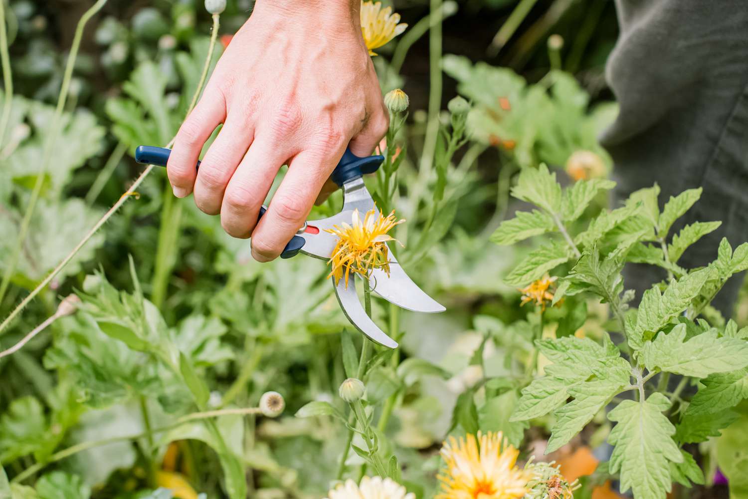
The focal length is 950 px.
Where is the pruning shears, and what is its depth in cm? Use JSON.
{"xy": [326, 245], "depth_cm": 51.3}
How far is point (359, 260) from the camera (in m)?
0.485
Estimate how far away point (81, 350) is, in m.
0.638
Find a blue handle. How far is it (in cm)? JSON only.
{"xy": [164, 158], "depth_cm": 50.5}
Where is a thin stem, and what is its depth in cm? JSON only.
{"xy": [127, 438], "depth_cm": 60.5}
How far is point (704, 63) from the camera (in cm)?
62.1
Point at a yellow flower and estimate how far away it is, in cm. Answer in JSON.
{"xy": [362, 245], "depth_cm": 48.4}
